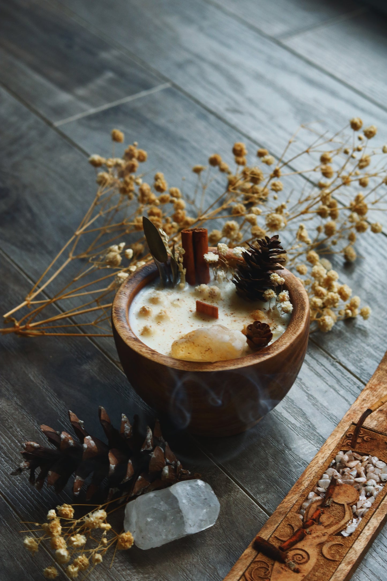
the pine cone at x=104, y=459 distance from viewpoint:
21.5 inches
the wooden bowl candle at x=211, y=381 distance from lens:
19.8 inches
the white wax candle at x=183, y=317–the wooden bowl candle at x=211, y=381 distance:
2.5 inches
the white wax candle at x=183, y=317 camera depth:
21.8 inches
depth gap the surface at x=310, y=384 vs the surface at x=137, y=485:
3.4 inches
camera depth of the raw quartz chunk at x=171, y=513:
20.9 inches
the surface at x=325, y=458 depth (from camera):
21.9 inches
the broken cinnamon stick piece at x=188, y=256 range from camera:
22.3 inches
